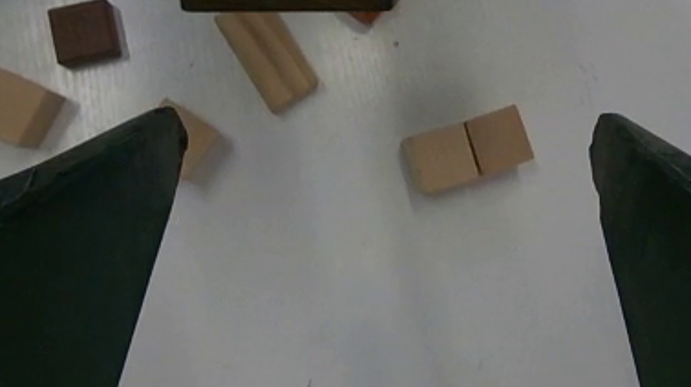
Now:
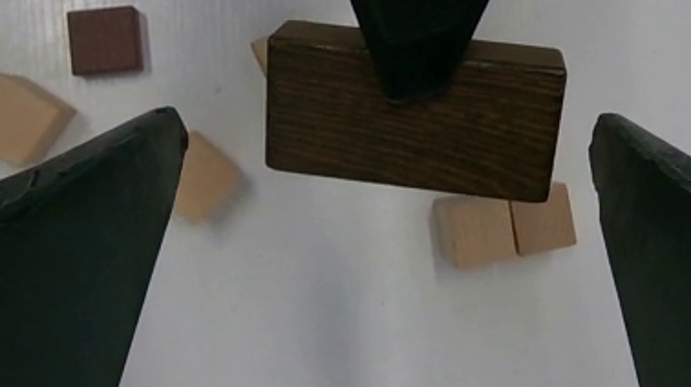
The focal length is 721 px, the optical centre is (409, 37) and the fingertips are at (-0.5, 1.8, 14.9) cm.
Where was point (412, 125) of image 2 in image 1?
out of view
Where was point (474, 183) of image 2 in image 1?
[332, 0]
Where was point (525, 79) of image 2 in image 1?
out of view
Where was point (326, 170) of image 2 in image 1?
[223, 6]
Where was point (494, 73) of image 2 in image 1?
out of view
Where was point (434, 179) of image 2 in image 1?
[305, 1]
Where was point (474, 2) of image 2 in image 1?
out of view
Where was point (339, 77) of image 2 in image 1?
out of view
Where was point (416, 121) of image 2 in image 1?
out of view
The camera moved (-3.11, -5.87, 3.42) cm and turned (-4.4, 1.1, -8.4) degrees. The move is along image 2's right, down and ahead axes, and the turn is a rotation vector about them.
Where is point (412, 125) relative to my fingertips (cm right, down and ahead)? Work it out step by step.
Match in image 1: out of view, so can't triangulate
Depth by eye ≈ 14.4 cm
Right of the camera = (x − centre x) × depth / focal length = (412 − 409) × 14.4 / 721 = 0.1 cm
Down from the camera = (y − centre y) × depth / focal length = (125 − 37) × 14.4 / 721 = 1.8 cm
Offset = (right, down, depth) − fingertips = (0.1, 1.8, 14.4) − (-0.5, 1.8, 14.9) = (0.6, 0.0, -0.5) cm
Would the fingertips close on that exact spot? yes
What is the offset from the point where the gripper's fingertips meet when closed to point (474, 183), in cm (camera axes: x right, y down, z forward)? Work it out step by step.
Match in image 1: (332, 0)
Lens distortion: small
With the camera's turn undone = (332, 0) rotated by (4.4, -1.1, 8.4) degrees = (328, -68)
Disparity in y = -68 − 183 = -251 px
Pixels from centre = -68 − 37 = -105 px
Depth = (focal length × move down − pixels from centre × move ahead) / disparity = (721 × (-5.87) − (-105) × 3.42) / (-251) = (-4232.27 − (-359.1)) / (-251) = -3873.17 / (-251) = 15.4 cm
Right of the camera = (x − centre x) × depth / focal length = (474 − 409) × 15.4 / 721 = 1.4 cm
Down from the camera = (y − centre y) × depth / focal length = (183 − 37) × 15.4 / 721 = 3.1 cm
Offset = (right, down, depth) − fingertips = (1.4, 3.1, 15.4) − (-0.5, 1.8, 14.9) = (1.9, 1.3, 0.5) cm
Would the fingertips close on that exact spot? maybe
